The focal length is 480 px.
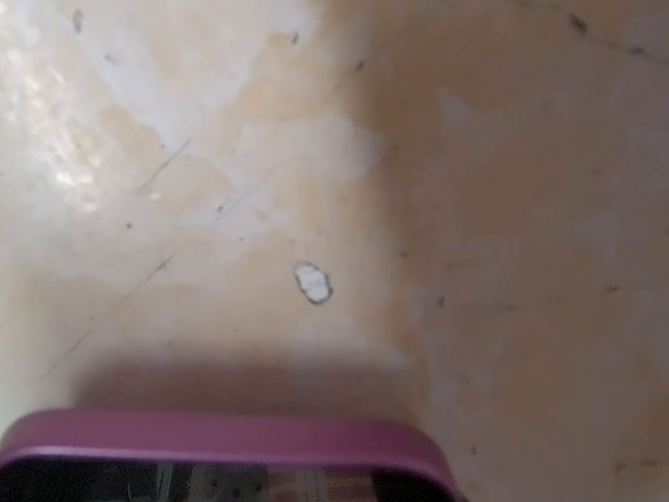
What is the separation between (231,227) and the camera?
0.078m

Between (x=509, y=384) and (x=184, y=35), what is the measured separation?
0.083 meters

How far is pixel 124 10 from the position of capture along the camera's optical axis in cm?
6.3

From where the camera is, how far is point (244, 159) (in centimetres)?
7.5

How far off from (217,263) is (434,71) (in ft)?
0.145

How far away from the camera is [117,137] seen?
69mm

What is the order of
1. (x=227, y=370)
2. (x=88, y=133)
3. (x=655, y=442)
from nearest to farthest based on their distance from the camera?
(x=88, y=133) → (x=227, y=370) → (x=655, y=442)

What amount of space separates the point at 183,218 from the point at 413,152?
0.126ft

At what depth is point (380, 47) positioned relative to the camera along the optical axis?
73mm

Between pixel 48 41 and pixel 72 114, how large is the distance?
0.010 m

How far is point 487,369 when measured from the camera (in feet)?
0.327

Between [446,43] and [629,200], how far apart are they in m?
0.040

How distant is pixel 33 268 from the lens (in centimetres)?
7.3

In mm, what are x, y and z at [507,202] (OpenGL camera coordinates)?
(27, 8, -87)

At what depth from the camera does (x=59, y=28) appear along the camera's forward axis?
0.061 m

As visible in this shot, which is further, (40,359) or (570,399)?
(570,399)

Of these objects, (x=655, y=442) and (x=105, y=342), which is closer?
(x=105, y=342)

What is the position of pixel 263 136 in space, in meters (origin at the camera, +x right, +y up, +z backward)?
(-0.012, 0.017, -0.074)

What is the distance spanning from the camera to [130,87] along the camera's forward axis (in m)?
0.067

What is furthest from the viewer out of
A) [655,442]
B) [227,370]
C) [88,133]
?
[655,442]

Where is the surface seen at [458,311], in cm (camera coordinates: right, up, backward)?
(2.0, -1.0, -9.4)
